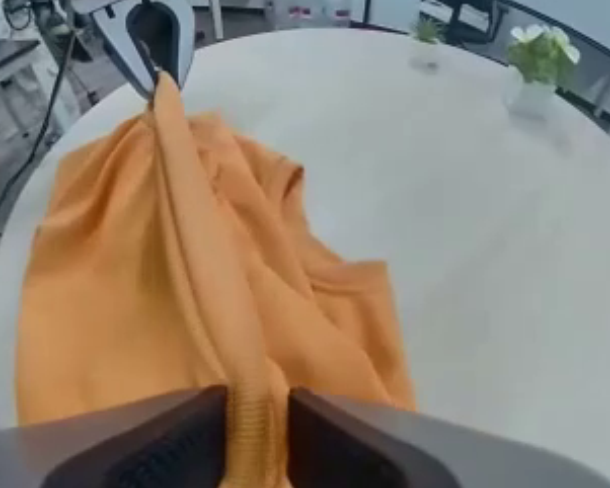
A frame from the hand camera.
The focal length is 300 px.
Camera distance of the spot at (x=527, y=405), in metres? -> 0.194 metres
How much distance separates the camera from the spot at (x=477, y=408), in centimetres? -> 19.4 centimetres
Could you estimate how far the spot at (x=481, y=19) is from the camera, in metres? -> 1.733 metres
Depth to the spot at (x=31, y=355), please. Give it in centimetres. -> 15.7 centimetres
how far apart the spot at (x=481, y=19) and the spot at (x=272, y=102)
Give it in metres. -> 2.280 metres
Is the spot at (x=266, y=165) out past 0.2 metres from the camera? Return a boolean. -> true
